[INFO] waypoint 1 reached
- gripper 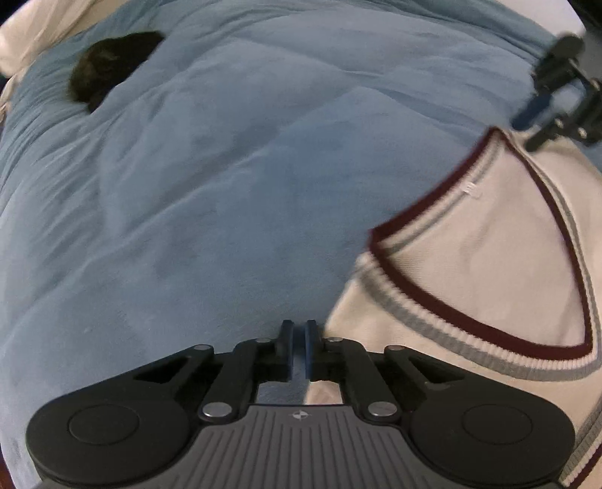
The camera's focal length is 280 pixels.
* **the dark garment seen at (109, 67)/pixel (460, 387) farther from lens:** the dark garment seen at (109, 67)
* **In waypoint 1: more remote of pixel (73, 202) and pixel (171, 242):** pixel (73, 202)
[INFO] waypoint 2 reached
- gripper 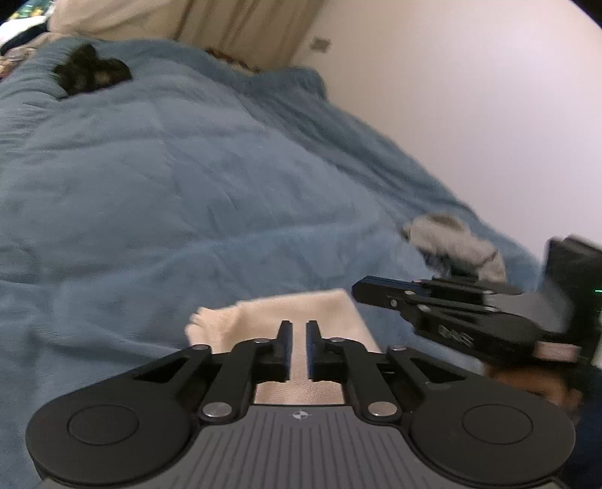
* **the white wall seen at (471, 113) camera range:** 32in
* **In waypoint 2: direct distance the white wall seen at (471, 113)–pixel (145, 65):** 51in
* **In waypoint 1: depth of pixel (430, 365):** 3in
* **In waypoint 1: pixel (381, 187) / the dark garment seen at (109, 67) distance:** 26in
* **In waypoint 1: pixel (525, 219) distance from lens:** 7in
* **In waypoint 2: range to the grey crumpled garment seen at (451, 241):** 20in
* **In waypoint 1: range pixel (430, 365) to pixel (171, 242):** 8in
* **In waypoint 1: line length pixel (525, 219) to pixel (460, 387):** 8in
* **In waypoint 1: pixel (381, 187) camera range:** 8in
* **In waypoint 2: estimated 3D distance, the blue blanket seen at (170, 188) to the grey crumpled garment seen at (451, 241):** 20in
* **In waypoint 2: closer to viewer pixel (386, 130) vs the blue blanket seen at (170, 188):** the blue blanket seen at (170, 188)
